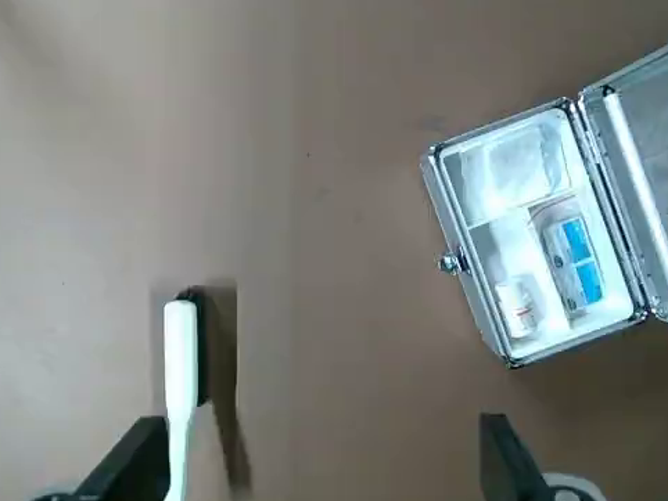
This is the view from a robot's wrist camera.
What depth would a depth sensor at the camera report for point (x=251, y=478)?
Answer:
27.6 inches.
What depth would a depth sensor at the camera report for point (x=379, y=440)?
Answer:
27.1 inches.
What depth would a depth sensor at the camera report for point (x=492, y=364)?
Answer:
26.6 inches.
